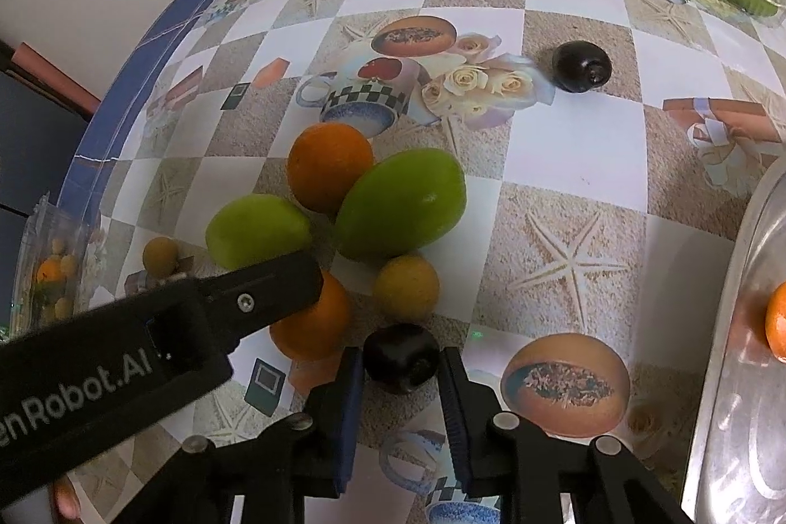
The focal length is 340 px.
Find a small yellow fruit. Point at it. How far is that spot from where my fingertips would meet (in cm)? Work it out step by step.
Where the fingertips would meet: at (400, 363), depth ≈ 12.9 cm
Small yellow fruit: at (406, 284), depth ≈ 12.0 cm
Forward = object depth - fingertip depth = 12.0 - 12.9 = -0.9 cm
Right of the fingertips ≈ 0.2 cm
Down from the fingertips ≈ -3.1 cm
Total distance = √(forward² + right² + down²) = √((-0.9)² + 0.2² + (-3.1)²) = 3.2 cm
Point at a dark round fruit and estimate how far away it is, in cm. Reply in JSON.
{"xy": [580, 65], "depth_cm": 11.7}
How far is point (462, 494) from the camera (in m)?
0.113
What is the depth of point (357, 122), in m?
0.168
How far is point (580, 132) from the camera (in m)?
0.131
